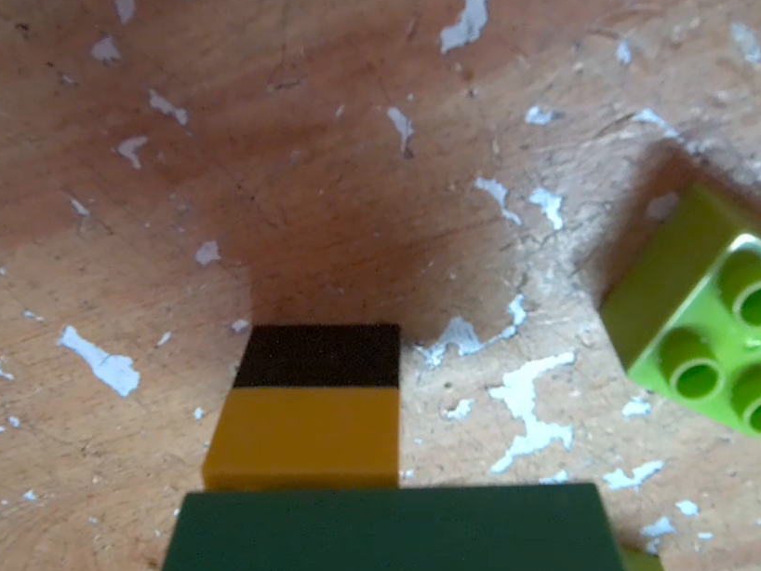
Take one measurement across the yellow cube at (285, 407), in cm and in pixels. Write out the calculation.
Real size ~ 3.2 cm
Opposite edges: (223, 407), (399, 407)
Size in pixels = 399 - 223 = 176 px
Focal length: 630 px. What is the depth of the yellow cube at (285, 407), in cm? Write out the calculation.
Distance = focal length * real size / size in pixels = 630 * 3.2 / 176 = 11.5 cm
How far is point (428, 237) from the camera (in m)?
0.123
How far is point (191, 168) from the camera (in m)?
0.117
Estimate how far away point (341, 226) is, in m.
0.122
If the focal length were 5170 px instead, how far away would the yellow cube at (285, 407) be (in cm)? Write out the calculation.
Distance = focal length * real size / size in pixels = 5170 * 3.2 / 176 = 94.0 cm
